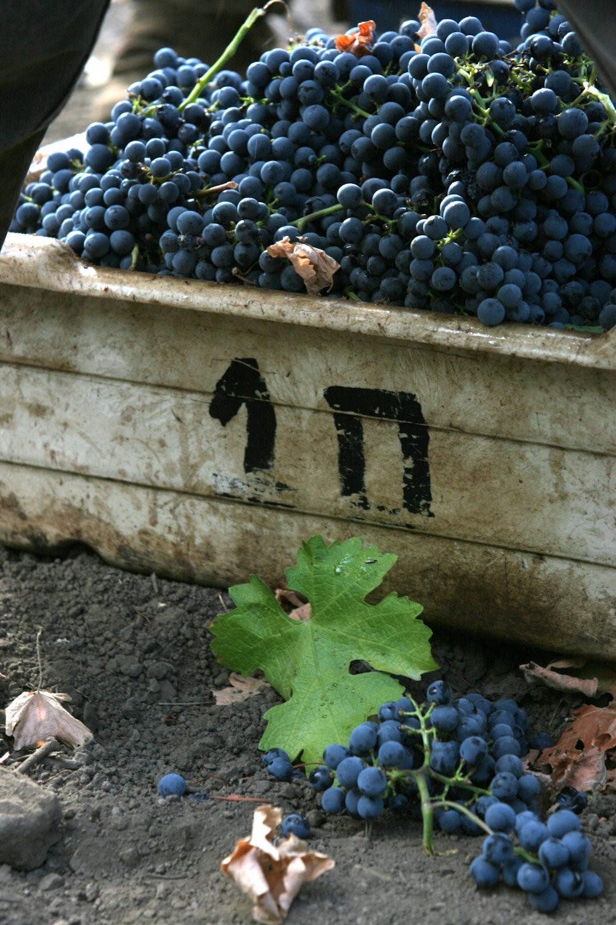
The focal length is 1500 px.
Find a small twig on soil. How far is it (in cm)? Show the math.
Pixel: (39, 657)
Edges: (39, 626), (39, 690)
Span in the image = 690 − 626 = 64 px
Actual span ≈ 3.2 cm
Depth = focal length × actual span ÷ span in the image = 1500 × 3.2 ÷ 64 = 75.0 cm
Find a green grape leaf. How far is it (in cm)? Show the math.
Pixel: (324, 645)
Edges: (260, 747), (389, 556)
Span in the image = √((389 − 260)² + (747 − 556)²) = 230 px
Actual span ≈ 11.0 cm
Depth = focal length × actual span ÷ span in the image = 1500 × 11.0 ÷ 230 = 71.7 cm
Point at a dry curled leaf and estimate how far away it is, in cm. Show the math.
Pixel: (307, 264)
Edges: (277, 242), (332, 281)
Span in the image = √((332 − 277)² + (281 − 242)²) = 67 px
Actual span ≈ 3.3 cm
Depth = focal length × actual span ÷ span in the image = 1500 × 3.3 ÷ 67 = 73.9 cm
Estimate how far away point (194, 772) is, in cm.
69.2
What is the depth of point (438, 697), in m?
0.66
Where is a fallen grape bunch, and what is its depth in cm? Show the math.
Pixel: (460, 789)
Edges: (271, 750), (601, 883)
Span in the image = √((601 − 271)² + (883 − 750)²) = 356 px
Actual span ≈ 14.9 cm
Depth = focal length × actual span ÷ span in the image = 1500 × 14.9 ÷ 356 = 62.8 cm
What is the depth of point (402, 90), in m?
0.75
